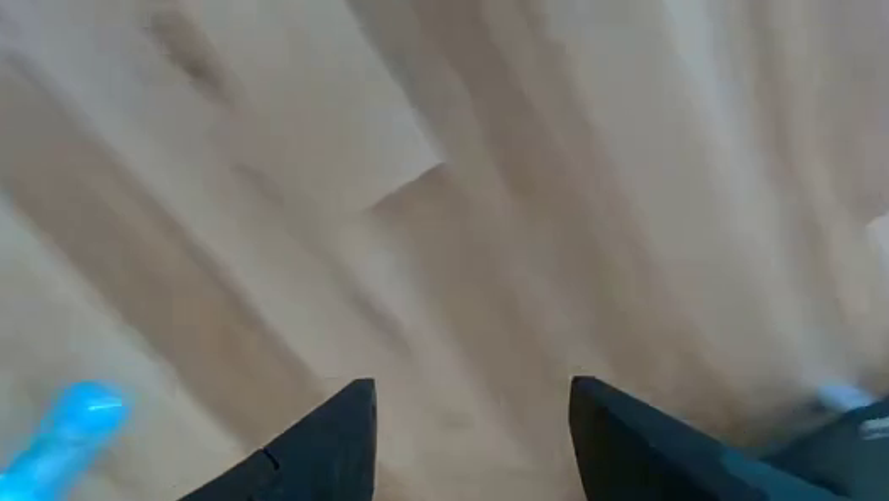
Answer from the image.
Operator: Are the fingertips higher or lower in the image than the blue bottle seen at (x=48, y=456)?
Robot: higher
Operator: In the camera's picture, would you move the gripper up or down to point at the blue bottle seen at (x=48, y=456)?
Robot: down
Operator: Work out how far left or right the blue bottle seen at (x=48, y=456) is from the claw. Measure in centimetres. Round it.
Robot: left: 16 cm
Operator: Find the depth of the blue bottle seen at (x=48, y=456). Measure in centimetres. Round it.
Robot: 21 cm
